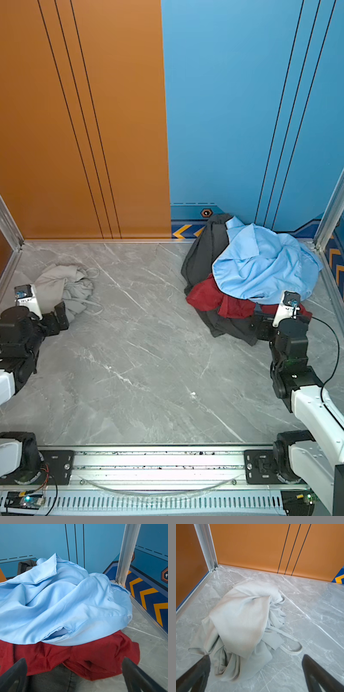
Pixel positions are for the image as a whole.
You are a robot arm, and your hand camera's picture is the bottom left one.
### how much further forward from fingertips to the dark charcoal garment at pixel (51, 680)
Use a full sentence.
Measured along the approach axis, the fingertips are short of the dark charcoal garment at pixel (51, 680) by 5.0 cm.

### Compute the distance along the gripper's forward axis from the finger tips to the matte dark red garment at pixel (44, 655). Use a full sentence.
In the pointing direction, the distance still to close between the jaws and the matte dark red garment at pixel (44, 655) is 8.4 cm.

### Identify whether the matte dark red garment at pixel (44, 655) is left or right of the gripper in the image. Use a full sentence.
Compared with the jaws, the matte dark red garment at pixel (44, 655) is off to the left.

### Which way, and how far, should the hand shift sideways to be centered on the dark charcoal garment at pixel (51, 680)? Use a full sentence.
The left-right offset of the dark charcoal garment at pixel (51, 680) with respect to the end effector is 4.4 cm to the left.

